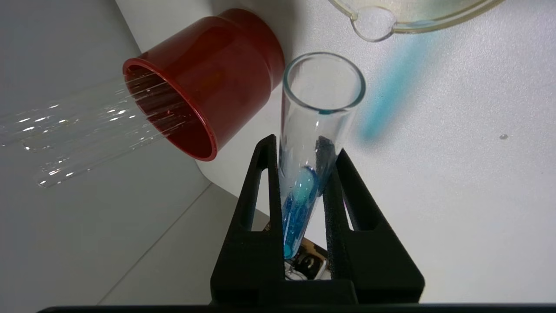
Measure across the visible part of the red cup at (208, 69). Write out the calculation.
True size ≈ 7.3 cm
Endpoints: (182, 30), (245, 123)
Apparent size = √((245 - 182)² + (123 - 30)²) = 112 px
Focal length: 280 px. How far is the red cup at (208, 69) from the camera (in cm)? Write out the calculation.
Distance = focal length × true size / apparent size = 280 × 7.3 / 112 = 18.2 cm
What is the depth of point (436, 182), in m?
0.213
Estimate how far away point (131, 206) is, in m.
0.442
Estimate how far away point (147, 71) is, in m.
0.190
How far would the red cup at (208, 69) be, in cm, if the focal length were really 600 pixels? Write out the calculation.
Distance = focal length × true size / apparent size = 600 × 7.3 / 112 = 39.1 cm
